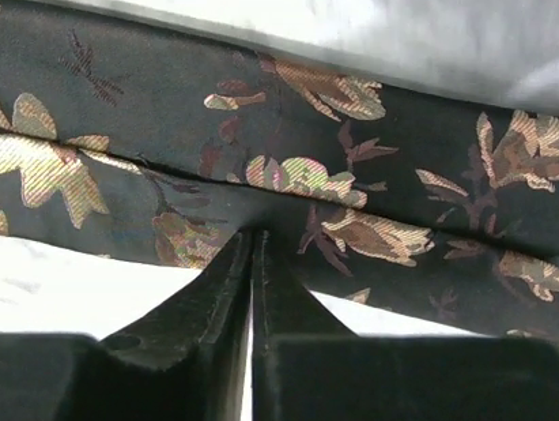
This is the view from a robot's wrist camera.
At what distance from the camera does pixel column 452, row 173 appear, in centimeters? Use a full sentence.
Looking through the camera, pixel column 452, row 173 is about 13.1 centimeters away.
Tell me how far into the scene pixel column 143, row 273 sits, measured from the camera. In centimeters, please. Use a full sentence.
Pixel column 143, row 273 is at a depth of 16.2 centimeters.
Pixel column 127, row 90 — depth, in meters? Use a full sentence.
The camera sees pixel column 127, row 90 at a depth of 0.118 meters.
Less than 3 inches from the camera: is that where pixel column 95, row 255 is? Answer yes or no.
no
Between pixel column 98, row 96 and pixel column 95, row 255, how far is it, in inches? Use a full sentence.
The estimated distance from pixel column 98, row 96 to pixel column 95, row 255 is 2.1 inches.
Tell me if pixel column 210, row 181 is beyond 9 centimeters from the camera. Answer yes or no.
yes
